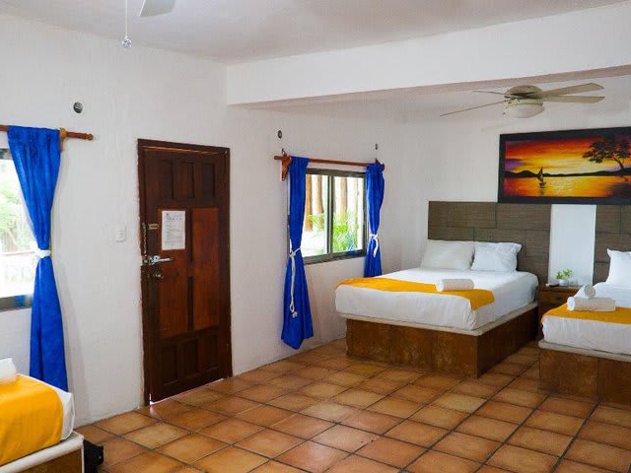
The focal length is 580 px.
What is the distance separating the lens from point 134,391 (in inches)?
164

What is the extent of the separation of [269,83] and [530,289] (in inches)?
138

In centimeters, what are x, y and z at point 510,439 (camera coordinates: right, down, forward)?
(123, 128, 368)

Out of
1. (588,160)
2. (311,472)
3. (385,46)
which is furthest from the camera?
(588,160)

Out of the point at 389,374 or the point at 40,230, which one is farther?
the point at 389,374

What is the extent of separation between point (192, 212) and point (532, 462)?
2.91 metres

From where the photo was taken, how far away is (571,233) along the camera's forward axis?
6.28 meters

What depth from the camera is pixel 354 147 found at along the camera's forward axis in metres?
6.36

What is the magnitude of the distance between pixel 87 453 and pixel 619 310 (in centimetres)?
392

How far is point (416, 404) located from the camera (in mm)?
4299

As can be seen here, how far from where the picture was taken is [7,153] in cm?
336

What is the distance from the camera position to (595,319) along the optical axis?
433 centimetres

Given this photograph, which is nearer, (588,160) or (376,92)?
(376,92)

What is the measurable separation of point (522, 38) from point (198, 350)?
3.25 meters

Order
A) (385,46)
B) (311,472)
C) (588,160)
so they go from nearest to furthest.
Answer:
(311,472)
(385,46)
(588,160)

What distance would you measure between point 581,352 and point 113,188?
3624mm

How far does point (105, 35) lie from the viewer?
379 centimetres

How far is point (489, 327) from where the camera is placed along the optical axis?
5011mm

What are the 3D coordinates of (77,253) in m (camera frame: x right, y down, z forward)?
(-1.55, 0.11, 3.74)

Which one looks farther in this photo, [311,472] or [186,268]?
[186,268]

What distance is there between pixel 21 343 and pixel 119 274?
794 mm

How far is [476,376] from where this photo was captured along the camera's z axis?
488 cm

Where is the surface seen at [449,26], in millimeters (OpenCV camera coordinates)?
(822, -1296, 3569)
